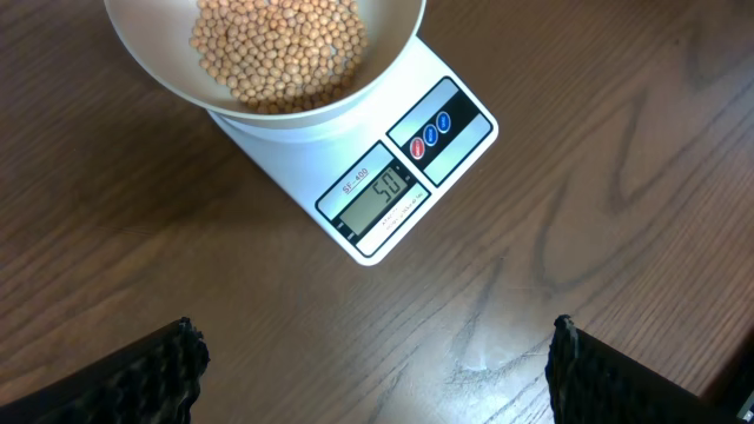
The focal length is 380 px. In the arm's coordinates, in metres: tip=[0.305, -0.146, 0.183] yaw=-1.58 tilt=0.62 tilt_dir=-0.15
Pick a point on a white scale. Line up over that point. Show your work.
White scale: pixel (405, 165)
Where the gripper would land: (353, 299)
Error right in the image ~ 0.036 m
Error up in the image ~ 0.096 m
Image right, in the arm's axes = (cos(yaw), sin(yaw)) = (cos(-1.58), sin(-1.58)) = (-0.009, -1.000)
Image up, in the arm's axes = (-sin(yaw), cos(yaw)) = (1.000, -0.009)
Move = error right * image right + error up * image up = 0.036 * (-0.009, -1.000) + 0.096 * (1.000, -0.009) = (0.096, -0.037) m
New position = tip + move = (0.305, -0.146) + (0.096, -0.037) = (0.401, -0.183) m
Length of the move = sqrt(0.096**2 + (-0.037)**2) = 0.103 m
Already lined up (within 0.02 m)? 0.103 >= 0.02, so no
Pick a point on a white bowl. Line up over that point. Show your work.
White bowl: pixel (154, 53)
Where the gripper would land: (353, 299)
Error right in the image ~ -0.112 m
Error up in the image ~ 0.134 m
Image right, in the arm's axes = (cos(yaw), sin(yaw)) = (cos(-1.58), sin(-1.58)) = (-0.009, -1.000)
Image up, in the arm's axes = (-sin(yaw), cos(yaw)) = (1.000, -0.009)
Move = error right * image right + error up * image up = -0.112 * (-0.009, -1.000) + 0.134 * (1.000, -0.009) = (0.135, 0.111) m
New position = tip + move = (0.305, -0.146) + (0.135, 0.111) = (0.440, -0.035) m
Length of the move = sqrt(0.135**2 + 0.111**2) = 0.175 m
Already lined up (within 0.02 m)? 0.175 >= 0.02, so no
